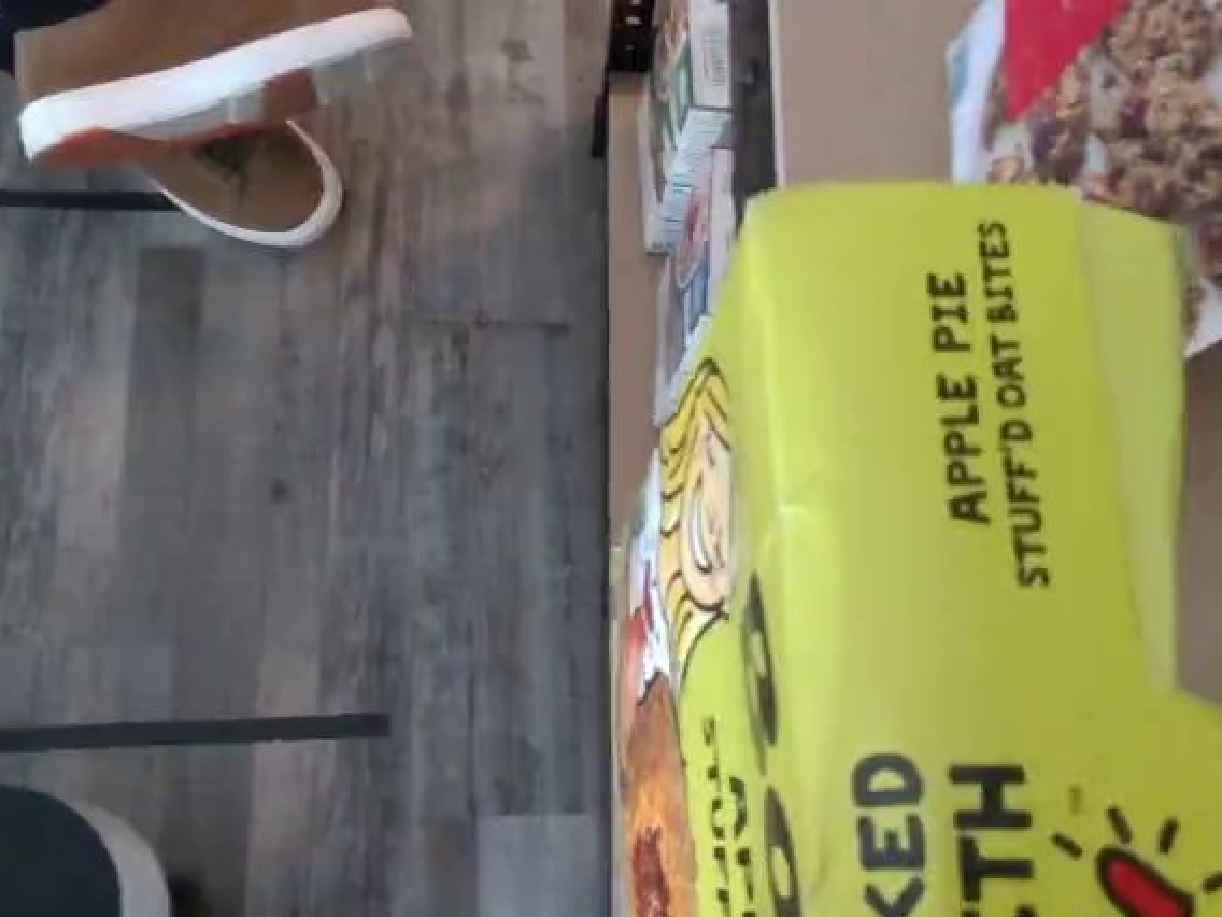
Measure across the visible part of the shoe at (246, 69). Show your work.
Actual size ≈ 28.4 cm
Edge pixels: (21, 89), (394, 56)
Size in pixels = sqrt((394 - 21)^2 + (89 - 56)^2) = 374 px
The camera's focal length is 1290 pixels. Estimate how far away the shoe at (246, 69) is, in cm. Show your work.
Distance from the camera = focal length * actual size / size in pixels = 1290 * 28.4 / 374 = 98.0 cm
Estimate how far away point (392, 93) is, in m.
1.199
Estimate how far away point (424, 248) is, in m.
1.153
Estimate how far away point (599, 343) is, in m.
1.140
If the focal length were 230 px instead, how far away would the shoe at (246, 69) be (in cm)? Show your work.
Distance from the camera = focal length * actual size / size in pixels = 230 * 28.4 / 374 = 17.5 cm
